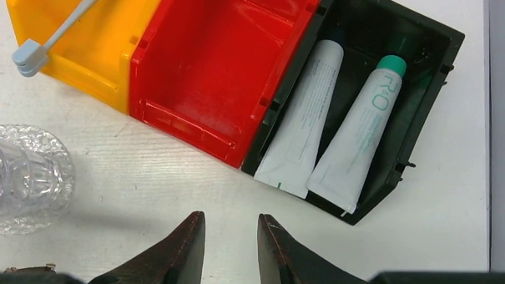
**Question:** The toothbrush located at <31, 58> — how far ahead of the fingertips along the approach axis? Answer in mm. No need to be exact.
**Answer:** 186mm

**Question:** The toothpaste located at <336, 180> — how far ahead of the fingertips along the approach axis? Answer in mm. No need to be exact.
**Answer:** 109mm

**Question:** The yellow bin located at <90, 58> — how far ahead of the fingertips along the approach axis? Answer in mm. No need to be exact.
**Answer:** 243mm

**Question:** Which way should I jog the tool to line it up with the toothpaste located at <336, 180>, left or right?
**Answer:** right

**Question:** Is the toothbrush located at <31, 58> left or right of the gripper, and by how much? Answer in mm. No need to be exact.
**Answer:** left: 180mm

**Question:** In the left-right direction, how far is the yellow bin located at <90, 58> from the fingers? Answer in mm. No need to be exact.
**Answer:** left: 154mm

